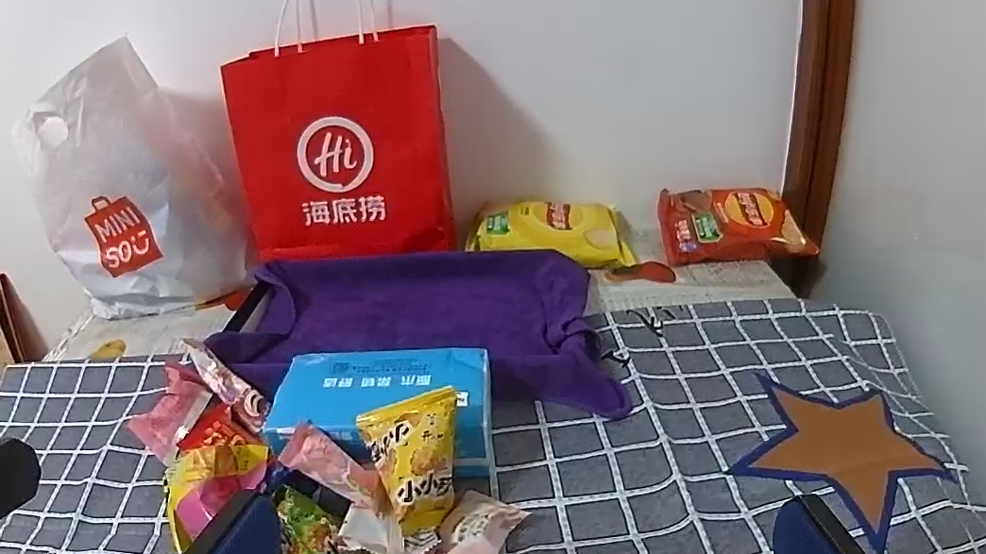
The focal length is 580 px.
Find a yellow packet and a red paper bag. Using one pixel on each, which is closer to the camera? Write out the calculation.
Yellow packet: pixel (417, 461), depth ≈ 32.8 cm
Red paper bag: pixel (342, 150), depth ≈ 57.0 cm
Comparison: 32.8 < 57.0
Answer: yellow packet
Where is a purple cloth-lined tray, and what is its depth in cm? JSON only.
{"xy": [422, 301], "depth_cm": 60.3}
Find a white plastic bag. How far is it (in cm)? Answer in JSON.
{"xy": [125, 197], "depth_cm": 51.5}
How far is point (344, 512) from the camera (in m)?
0.340
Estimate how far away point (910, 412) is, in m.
0.449
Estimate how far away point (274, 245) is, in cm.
62.4
